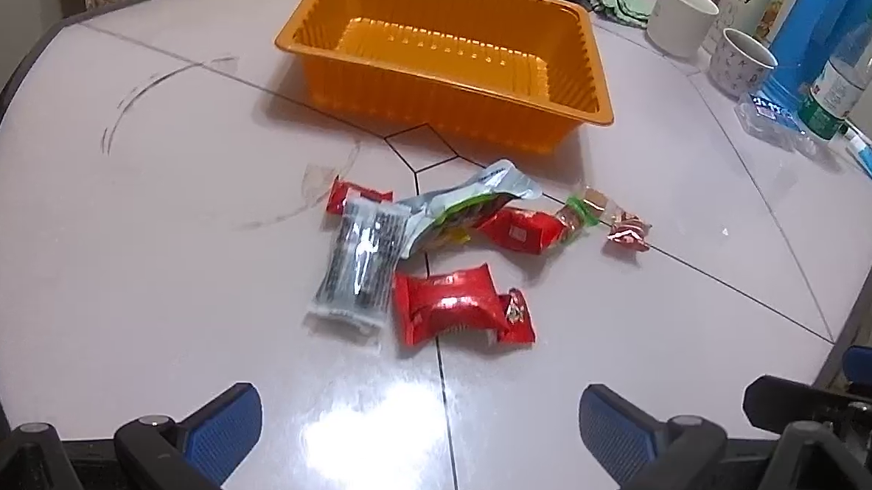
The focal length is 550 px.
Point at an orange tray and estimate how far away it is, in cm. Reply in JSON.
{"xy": [399, 41], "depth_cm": 54.1}
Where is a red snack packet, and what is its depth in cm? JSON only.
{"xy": [527, 231], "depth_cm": 37.3}
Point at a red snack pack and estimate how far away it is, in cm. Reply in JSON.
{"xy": [457, 301], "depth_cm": 32.7}
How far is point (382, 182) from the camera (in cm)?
41.7
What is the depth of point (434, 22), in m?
0.56
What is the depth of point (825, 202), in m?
0.54
